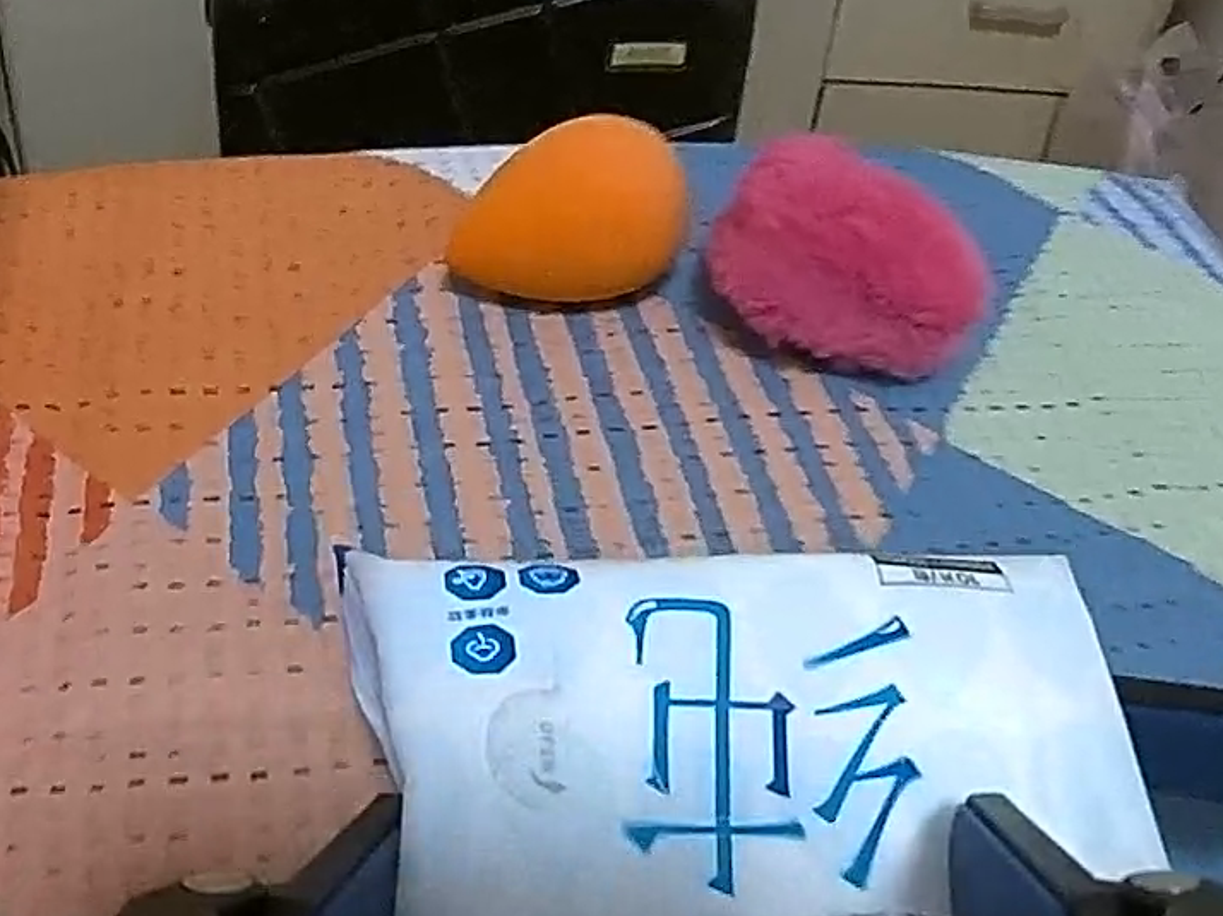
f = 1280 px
the orange ball breadth (millimeters)	47
depth at the orange ball (millimeters)	262
the black suitcase range from camera (millimeters)	716
depth to the blue-and-white wipes pack (millimeters)	153
